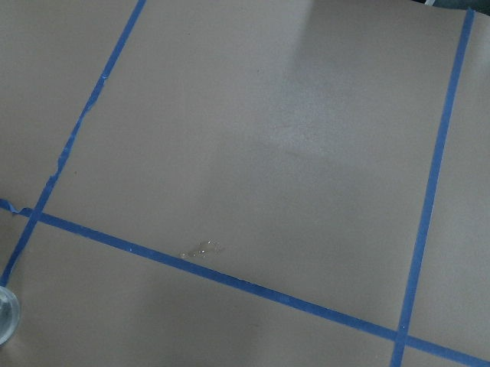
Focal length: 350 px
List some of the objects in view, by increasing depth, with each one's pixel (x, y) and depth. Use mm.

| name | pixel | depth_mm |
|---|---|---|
| clear plastic cup | [9, 304] | 348 |
| blue tape | [336, 316] | 356 |
| blue tape | [407, 306] | 359 |
| blue tape | [4, 204] | 386 |

